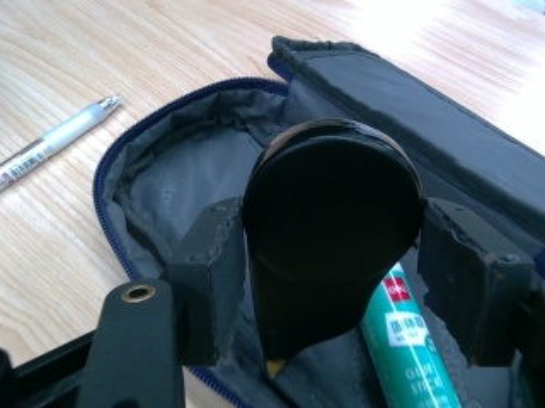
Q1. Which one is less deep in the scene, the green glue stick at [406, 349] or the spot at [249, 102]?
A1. The green glue stick at [406, 349]

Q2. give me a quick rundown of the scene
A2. An open dark grey zip case with blue trim sits on a light wood-grain table, with a glue stick inside. A pen lies on the table to the left. The black gripper fingers are in the foreground, with a dark, round-ended object between them.

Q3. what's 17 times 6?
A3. 17 times 6 is 102.

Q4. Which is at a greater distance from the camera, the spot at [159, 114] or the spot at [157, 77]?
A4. The spot at [157, 77]

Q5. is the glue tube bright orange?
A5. No, it's green.

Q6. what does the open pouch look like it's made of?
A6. It looks like woven fabric, probably nylon or polyester.

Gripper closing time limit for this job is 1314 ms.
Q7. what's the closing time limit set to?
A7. 1314 ms

